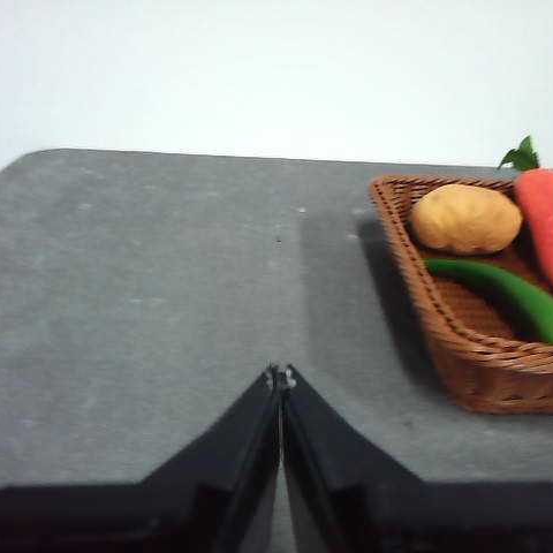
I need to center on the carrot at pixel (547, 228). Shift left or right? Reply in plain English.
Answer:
Measured against the claw, the carrot at pixel (547, 228) lies right.
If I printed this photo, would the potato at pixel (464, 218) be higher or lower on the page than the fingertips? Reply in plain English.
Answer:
In the photo, the potato at pixel (464, 218) appears higher than the fingertips.
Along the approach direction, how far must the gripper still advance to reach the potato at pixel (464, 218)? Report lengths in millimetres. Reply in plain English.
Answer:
The forward distance from the fingertips along the approach axis to the potato at pixel (464, 218) is 324 millimetres.
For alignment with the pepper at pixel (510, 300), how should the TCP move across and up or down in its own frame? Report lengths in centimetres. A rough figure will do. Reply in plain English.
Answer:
To center the pepper at pixel (510, 300) on the tool axis, the gripper moves 16 centimetres to the right and 7 centimetres down.
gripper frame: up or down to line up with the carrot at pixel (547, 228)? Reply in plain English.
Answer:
In the gripper frame, the vertical direction toward the carrot at pixel (547, 228) is down.
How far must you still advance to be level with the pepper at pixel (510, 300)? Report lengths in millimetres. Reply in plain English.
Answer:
The remaining forward travel before the fingers are even with the pepper at pixel (510, 300) is 227 millimetres.
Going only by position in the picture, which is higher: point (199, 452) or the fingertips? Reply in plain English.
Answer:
The fingertips are higher in the picture.
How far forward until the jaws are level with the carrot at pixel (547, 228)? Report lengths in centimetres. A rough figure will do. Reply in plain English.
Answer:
The axial distance from the jaws to the carrot at pixel (547, 228) is 32 centimetres.
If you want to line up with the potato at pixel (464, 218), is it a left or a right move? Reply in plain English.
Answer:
Aligning the TCP with the potato at pixel (464, 218) requires a shift to the right.
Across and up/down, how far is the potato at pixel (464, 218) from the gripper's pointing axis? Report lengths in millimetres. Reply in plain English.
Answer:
To line the gripper up with the potato at pixel (464, 218) in its own frame, it should move 158 millimetres to the right and 38 millimetres down.
